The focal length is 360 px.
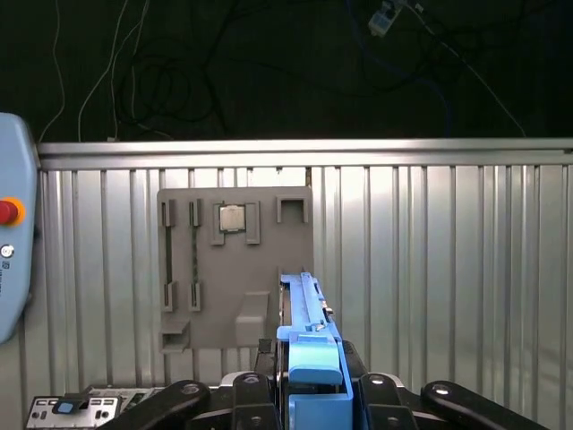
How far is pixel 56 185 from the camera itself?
477 mm

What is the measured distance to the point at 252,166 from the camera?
483mm

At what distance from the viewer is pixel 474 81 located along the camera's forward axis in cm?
132.3

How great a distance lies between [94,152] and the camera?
0.476 m

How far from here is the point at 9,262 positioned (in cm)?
44.4

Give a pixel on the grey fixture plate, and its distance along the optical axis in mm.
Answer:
(207, 279), 477 mm

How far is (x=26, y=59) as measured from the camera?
4.285ft

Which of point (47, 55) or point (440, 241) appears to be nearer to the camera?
point (440, 241)

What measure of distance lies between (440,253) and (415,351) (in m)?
0.143

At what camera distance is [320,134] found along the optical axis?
1.315 metres

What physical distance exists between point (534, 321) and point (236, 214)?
44.5cm

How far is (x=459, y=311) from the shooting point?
1.622ft

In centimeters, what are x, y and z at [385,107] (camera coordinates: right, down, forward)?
(36.9, -41.7, 131.8)

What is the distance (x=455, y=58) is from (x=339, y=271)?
1.206 meters

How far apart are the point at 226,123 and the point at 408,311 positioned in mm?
1022

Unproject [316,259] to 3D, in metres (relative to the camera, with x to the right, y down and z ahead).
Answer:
(0.041, 0.055, 0.489)

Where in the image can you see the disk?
(306, 309)

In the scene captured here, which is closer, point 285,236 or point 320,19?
point 285,236

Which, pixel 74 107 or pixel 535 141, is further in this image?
pixel 74 107
